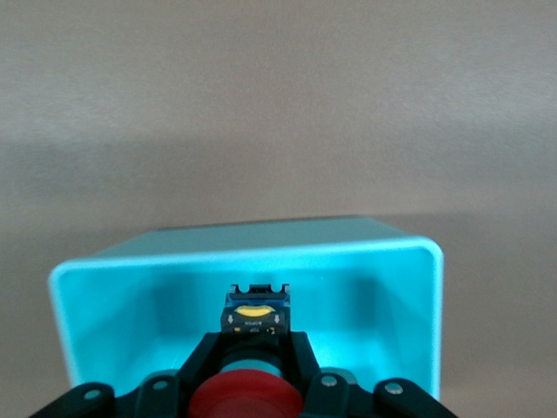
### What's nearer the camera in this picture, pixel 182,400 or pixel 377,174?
pixel 182,400

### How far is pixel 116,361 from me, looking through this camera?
about 171mm

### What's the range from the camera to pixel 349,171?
about 198mm

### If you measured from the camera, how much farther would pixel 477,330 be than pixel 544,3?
about 35mm

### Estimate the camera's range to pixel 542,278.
about 210mm

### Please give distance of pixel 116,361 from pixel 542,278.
about 232mm

